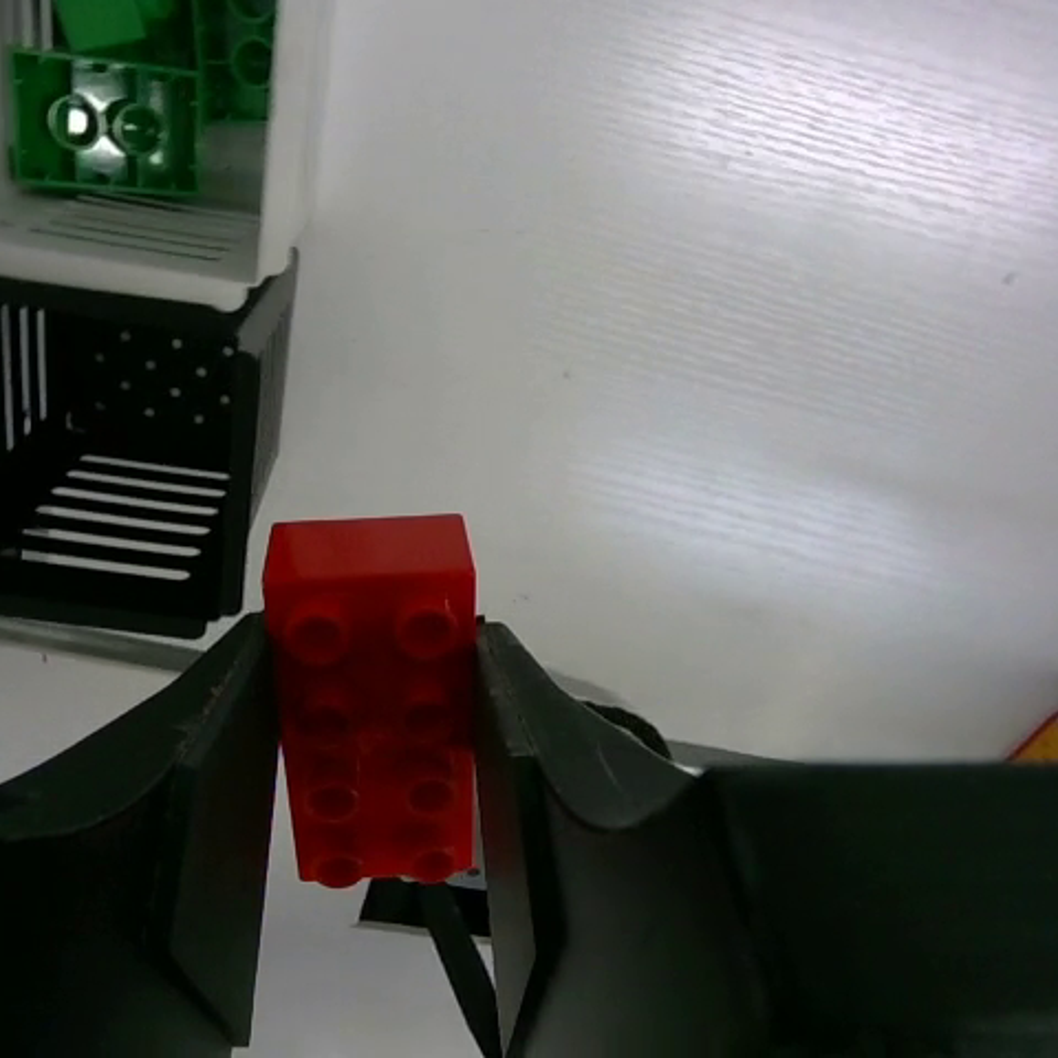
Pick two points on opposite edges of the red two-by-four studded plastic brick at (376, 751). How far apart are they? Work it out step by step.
Real size ≈ 6.3 cm
Edge pixels: (366, 518), (383, 879)
Size in the image = √((383 − 366)² + (879 − 518)²) = 361 px
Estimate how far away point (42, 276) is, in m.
0.177
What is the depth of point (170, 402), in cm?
29.8
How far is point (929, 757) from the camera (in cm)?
37.4
